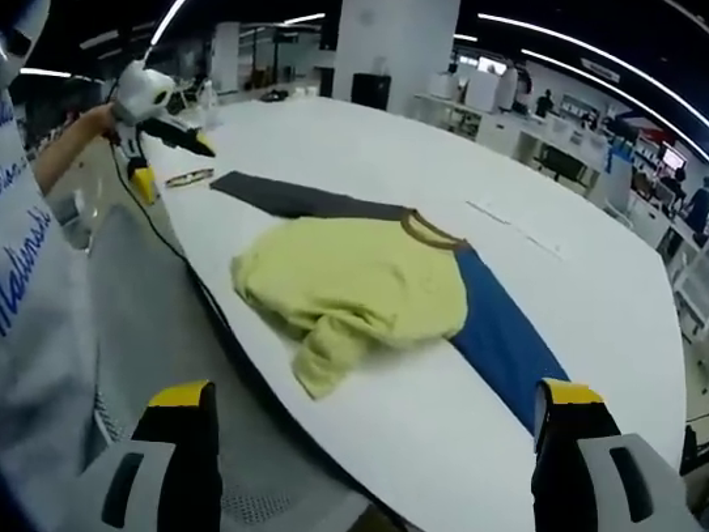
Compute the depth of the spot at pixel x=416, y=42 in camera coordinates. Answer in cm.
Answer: about 225.4 centimeters
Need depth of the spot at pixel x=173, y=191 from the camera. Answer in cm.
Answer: about 56.5 centimeters
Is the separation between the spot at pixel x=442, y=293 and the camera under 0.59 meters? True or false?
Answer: true
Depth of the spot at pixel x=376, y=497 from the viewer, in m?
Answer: about 0.189 meters
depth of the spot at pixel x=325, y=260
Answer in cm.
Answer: about 41.6 centimeters
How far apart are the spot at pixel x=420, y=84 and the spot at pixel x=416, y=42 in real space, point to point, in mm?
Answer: about 527 millimeters
